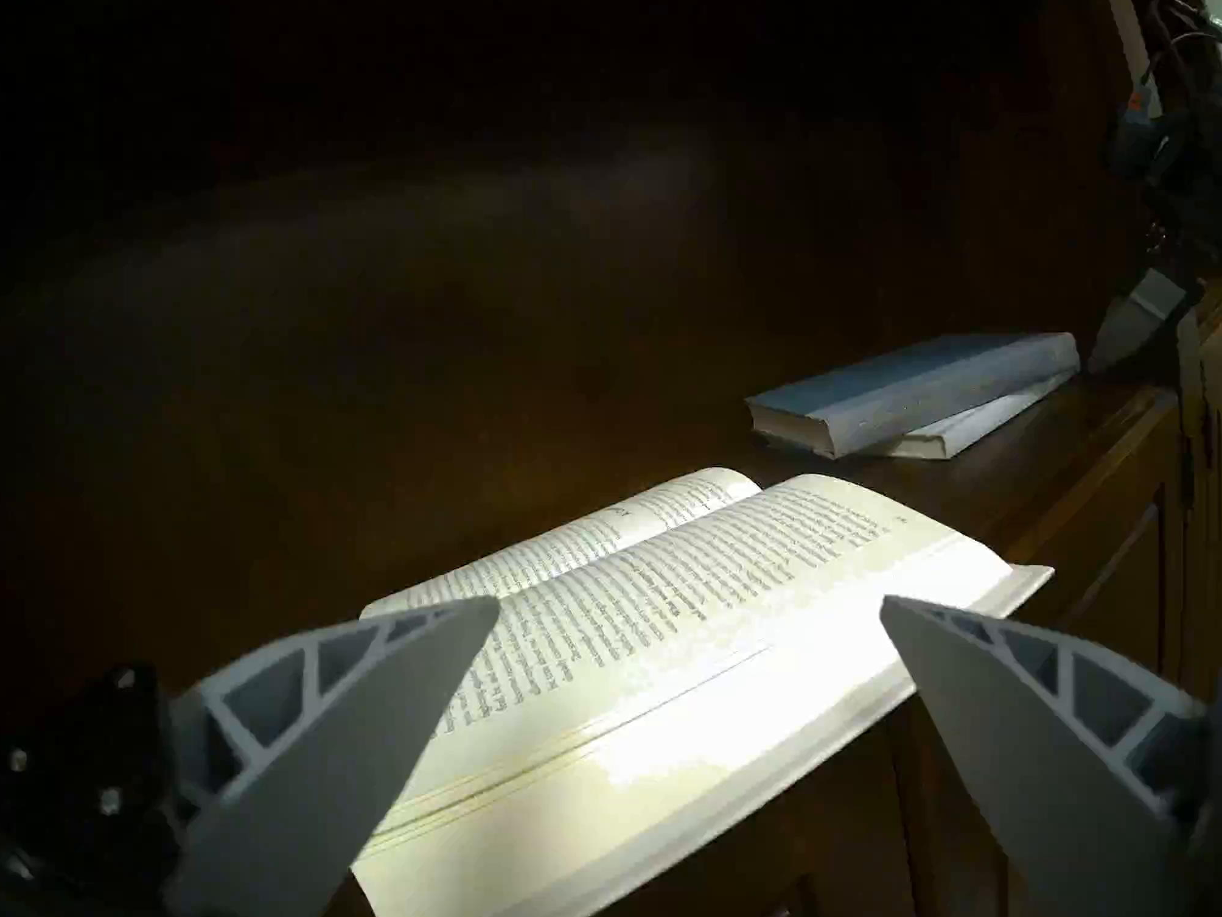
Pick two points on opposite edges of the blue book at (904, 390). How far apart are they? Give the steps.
Real size ≈ 29.0 cm
Edge pixels: (766, 435), (1072, 337)
Size in pixels = √((1072 − 766)² + (435 − 337)²) = 321 px
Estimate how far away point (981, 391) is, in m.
0.466
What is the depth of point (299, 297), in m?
0.369
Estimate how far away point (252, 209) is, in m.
0.348
